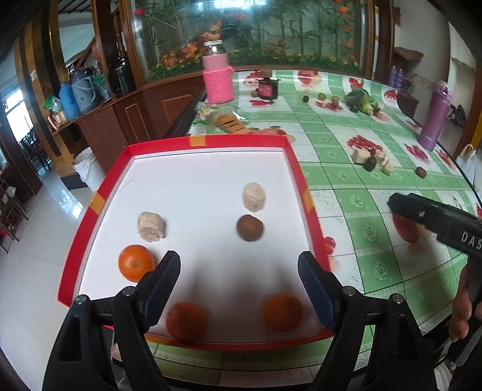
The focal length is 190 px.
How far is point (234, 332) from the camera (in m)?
0.124
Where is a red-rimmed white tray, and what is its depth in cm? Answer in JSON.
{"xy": [297, 168], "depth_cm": 21.9}
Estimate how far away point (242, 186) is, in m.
0.229
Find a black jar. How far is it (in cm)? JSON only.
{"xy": [268, 89], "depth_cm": 43.8}
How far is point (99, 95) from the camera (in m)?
0.955
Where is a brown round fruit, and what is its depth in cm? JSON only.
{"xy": [250, 228], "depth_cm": 16.7}
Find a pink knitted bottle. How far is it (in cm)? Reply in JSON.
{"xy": [218, 78], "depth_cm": 40.2}
